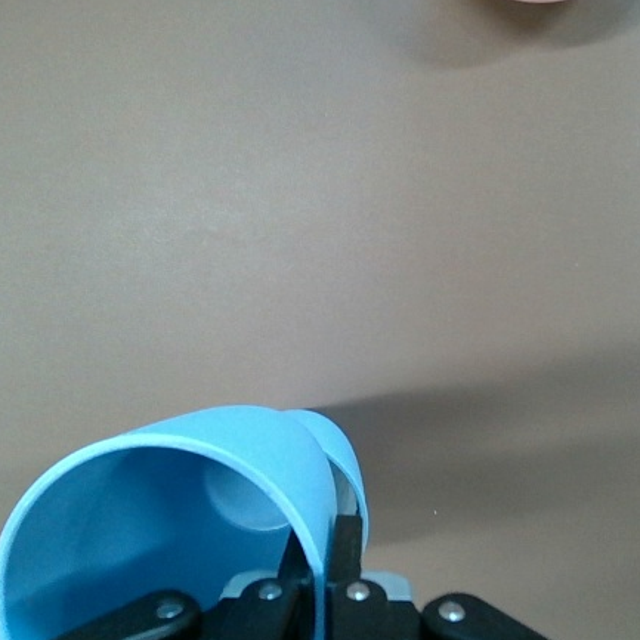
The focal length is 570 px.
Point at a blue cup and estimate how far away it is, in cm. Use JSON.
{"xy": [185, 503], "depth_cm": 20.3}
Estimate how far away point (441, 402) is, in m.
0.34
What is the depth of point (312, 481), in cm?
15.6
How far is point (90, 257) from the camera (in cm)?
32.8
